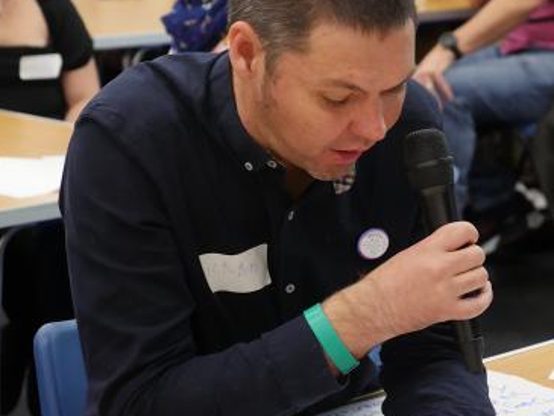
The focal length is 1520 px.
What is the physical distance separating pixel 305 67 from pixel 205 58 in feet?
0.97

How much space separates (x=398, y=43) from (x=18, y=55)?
2681 millimetres

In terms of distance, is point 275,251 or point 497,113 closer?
point 275,251

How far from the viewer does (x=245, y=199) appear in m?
1.75

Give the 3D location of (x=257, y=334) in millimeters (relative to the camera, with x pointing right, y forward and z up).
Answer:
(-23, 1803, -150)

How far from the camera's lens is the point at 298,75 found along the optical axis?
1.60 metres

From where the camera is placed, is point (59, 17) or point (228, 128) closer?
point (228, 128)

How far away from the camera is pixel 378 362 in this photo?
1.94m

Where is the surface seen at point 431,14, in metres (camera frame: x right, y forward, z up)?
(0.52, 5.13, 0.65)

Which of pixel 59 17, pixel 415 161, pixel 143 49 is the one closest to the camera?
pixel 415 161

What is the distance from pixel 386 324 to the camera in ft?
5.09

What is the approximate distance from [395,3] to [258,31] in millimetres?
152

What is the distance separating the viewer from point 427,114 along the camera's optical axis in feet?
6.09

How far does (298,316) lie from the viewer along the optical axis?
1.72 metres

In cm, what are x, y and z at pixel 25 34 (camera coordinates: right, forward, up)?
(-68, 415, 47)

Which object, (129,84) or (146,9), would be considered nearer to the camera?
(129,84)

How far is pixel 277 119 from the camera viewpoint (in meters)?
1.67

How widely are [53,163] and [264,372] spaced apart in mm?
1815

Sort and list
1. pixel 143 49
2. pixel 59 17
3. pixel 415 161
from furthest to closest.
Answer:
pixel 143 49
pixel 59 17
pixel 415 161

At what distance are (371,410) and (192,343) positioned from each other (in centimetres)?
26

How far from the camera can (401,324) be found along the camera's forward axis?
1.54 m

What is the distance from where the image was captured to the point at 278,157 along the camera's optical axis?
5.75ft

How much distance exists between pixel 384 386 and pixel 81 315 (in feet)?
1.23
